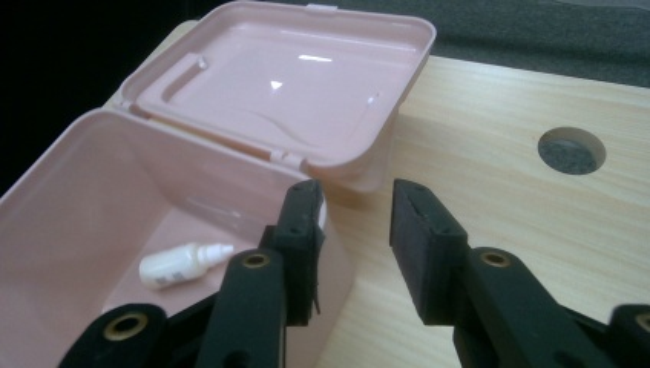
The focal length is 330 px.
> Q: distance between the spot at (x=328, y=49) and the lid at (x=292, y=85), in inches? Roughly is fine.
The distance is about 2 in.
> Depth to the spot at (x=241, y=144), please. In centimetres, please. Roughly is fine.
That's 22 cm.
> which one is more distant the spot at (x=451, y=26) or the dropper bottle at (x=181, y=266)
My answer is the spot at (x=451, y=26).
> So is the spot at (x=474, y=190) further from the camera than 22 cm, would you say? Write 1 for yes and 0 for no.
1
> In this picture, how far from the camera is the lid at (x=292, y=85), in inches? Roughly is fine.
I'd say 11 in.
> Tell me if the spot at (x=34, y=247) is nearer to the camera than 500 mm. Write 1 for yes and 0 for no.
1
